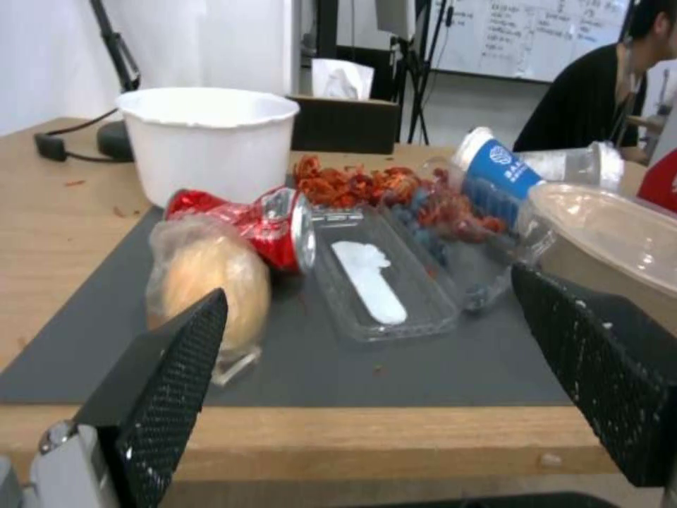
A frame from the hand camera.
> Which sits in front relative to the camera, the crushed red can at (264, 222) or the spot at (545, 329)?
the spot at (545, 329)
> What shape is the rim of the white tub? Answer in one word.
Round
> Please tell me whether the spot at (249, 220) or the spot at (596, 53) is farther from the camera.
the spot at (596, 53)
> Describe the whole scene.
A wooden table with a dark grey mat is cluttered with leftover food and rubbish, including a white tub, a crushed can, a clear plastic tray and a pile of red shells. Black gripper fingers reach in from both sides. Behind the table there is a person in black and a whiteboard with writing on it.
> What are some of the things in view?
Tub, can, wrapped bread, plastic tray, paper cup, crayfish shells
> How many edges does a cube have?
Twelve edges
